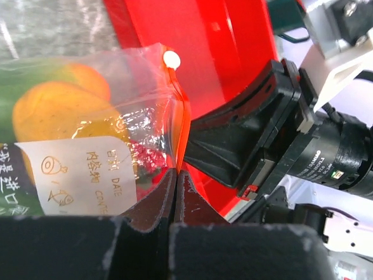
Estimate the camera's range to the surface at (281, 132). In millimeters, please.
179
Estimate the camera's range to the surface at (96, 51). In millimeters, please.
325
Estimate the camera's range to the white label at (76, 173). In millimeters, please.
147
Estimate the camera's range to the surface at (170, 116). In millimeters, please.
163
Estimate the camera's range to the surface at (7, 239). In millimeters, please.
32
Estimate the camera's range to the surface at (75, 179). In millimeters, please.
146
